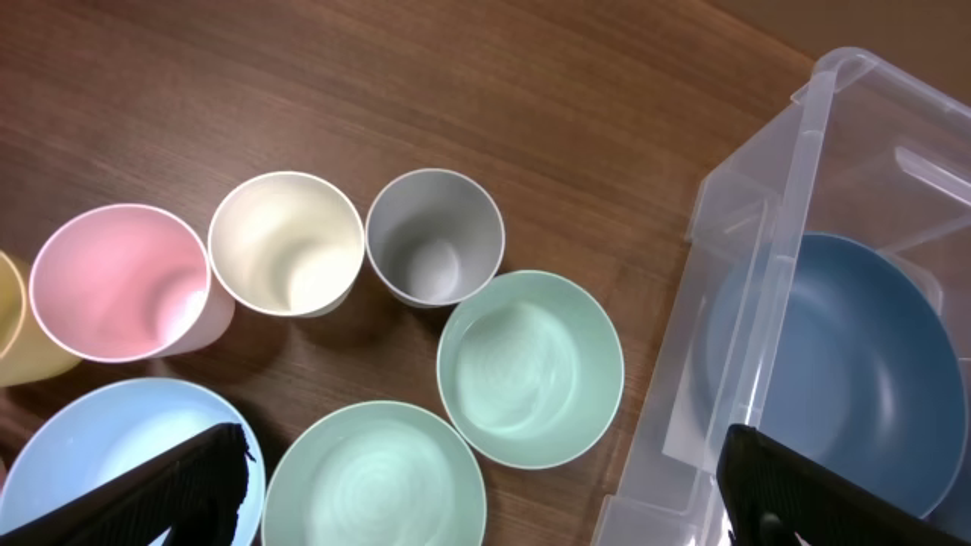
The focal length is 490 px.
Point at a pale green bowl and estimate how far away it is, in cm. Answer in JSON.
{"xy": [375, 484], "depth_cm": 31.0}
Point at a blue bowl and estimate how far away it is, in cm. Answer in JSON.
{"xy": [865, 408], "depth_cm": 36.9}
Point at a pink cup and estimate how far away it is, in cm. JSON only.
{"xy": [129, 301], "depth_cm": 28.8}
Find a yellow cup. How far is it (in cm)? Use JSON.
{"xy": [35, 358], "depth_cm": 23.8}
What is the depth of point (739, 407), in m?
0.237
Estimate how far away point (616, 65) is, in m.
0.422
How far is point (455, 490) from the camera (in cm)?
30.9
